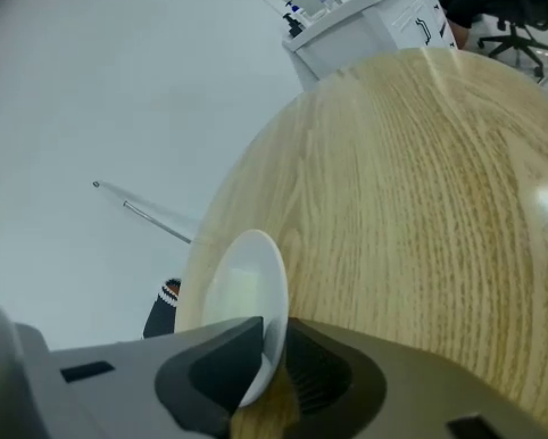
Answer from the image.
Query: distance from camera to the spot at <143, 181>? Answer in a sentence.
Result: The camera is 0.630 meters from the spot at <143, 181>.
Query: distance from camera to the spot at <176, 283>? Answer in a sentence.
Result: The camera is 0.823 meters from the spot at <176, 283>.
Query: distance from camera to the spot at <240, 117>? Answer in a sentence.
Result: The camera is 0.690 meters from the spot at <240, 117>.
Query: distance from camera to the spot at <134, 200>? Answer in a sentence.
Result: The camera is 0.637 meters from the spot at <134, 200>.
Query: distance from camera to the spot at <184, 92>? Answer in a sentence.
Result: The camera is 0.571 meters from the spot at <184, 92>.
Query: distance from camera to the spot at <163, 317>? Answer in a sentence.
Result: The camera is 0.814 meters from the spot at <163, 317>.
